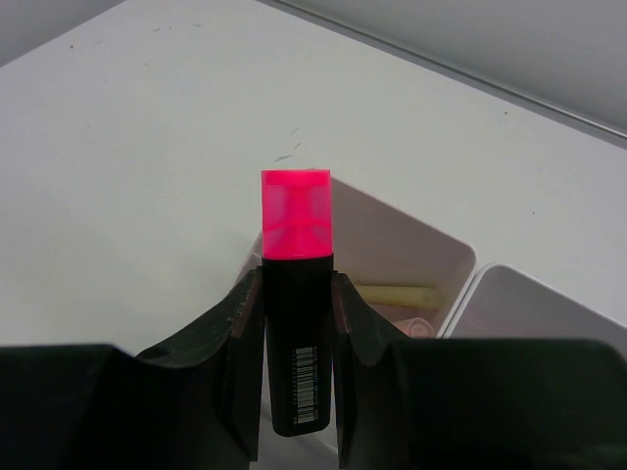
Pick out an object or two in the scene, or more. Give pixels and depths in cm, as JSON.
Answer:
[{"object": "pink cap", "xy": [295, 225], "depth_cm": 13.4}, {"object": "white organizer tray", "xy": [460, 276], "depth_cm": 17.1}, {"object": "yellow pen", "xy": [397, 293], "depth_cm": 21.2}]

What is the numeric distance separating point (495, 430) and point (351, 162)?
0.354 metres

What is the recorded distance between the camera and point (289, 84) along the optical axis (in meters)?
0.431

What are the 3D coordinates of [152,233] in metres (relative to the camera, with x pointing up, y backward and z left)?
(0.002, -0.321, 0.139)

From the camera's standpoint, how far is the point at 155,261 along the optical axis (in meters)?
0.307

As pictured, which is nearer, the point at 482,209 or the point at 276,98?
the point at 482,209

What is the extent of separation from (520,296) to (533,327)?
2.3cm

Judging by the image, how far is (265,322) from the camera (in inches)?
5.59

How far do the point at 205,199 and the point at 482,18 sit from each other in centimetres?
37.4

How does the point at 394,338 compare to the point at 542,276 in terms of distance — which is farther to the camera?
the point at 542,276

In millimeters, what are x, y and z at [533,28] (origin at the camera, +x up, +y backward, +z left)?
(226, -416, -237)

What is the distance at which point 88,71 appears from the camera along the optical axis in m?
0.433

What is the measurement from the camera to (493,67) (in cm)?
46.6

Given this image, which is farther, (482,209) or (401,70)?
(401,70)

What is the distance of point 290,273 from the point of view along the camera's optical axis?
0.135 metres

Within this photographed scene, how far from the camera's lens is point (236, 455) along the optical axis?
8.2cm

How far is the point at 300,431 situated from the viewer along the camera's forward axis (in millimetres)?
151

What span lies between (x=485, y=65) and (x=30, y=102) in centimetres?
52.0
